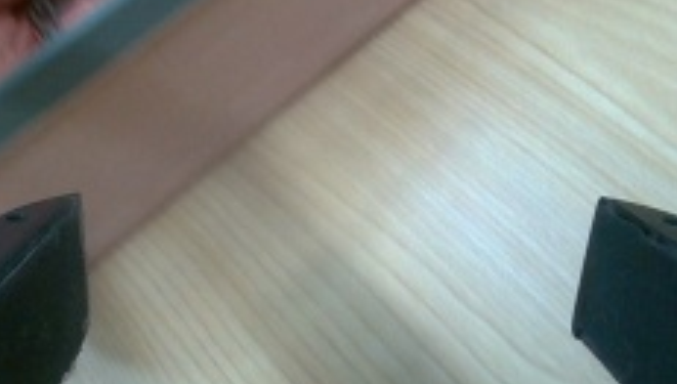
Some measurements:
[request] Please give distance of pixel column 142, row 145 from pixel column 4, row 156.
A. 24 mm
B. 89 mm
C. 46 mm
D. 13 mm
[reply] C. 46 mm
[request] Can you measure pixel column 543, row 80 to pixel column 317, row 19?
A. 177 mm
B. 81 mm
[reply] B. 81 mm
[request] Farther one, pixel column 4, row 156 or pixel column 543, row 80?
A. pixel column 543, row 80
B. pixel column 4, row 156
[reply] A. pixel column 543, row 80
[request] At what distance from the camera does pixel column 142, row 145 appear?
A. 417 mm
B. 202 mm
[reply] B. 202 mm
[request] Estimate how far from the lens pixel column 444, row 312 is.
A. 113 mm
B. 192 mm
[reply] B. 192 mm
[request] what depth is pixel column 317, row 19 at
A. 417 mm
B. 223 mm
[reply] B. 223 mm
[request] What is the depth value of pixel column 350, row 309?
A. 107 mm
B. 198 mm
[reply] B. 198 mm
